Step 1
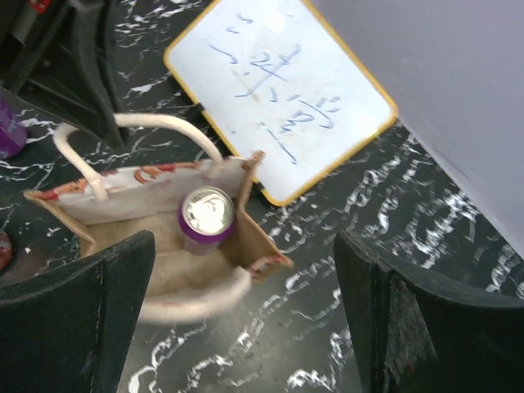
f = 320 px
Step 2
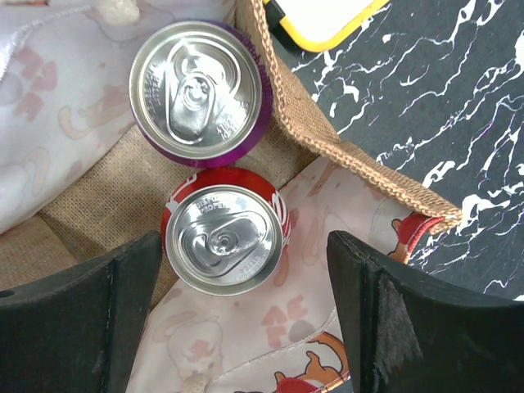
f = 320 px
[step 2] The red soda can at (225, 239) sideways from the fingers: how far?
Left: 0.9 cm
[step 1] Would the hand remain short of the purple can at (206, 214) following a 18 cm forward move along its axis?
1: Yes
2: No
2
